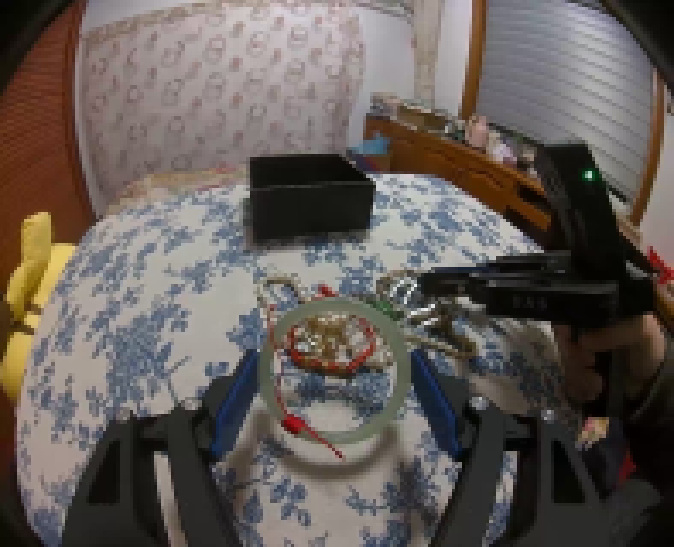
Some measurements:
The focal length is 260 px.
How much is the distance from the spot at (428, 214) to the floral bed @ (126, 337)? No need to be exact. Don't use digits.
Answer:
thirty-eight centimetres
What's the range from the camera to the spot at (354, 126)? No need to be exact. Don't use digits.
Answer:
two hundred two centimetres
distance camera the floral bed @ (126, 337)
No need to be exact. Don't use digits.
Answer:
fifteen centimetres
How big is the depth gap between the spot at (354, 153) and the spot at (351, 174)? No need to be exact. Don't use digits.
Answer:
one hundred sixty centimetres
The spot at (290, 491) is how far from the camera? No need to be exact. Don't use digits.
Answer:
ten centimetres
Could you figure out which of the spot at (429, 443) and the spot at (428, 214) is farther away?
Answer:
the spot at (428, 214)
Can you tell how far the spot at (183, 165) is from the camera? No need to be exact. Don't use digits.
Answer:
one hundred sixty-three centimetres
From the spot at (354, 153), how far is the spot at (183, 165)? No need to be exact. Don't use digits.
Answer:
one hundred thirty-nine centimetres
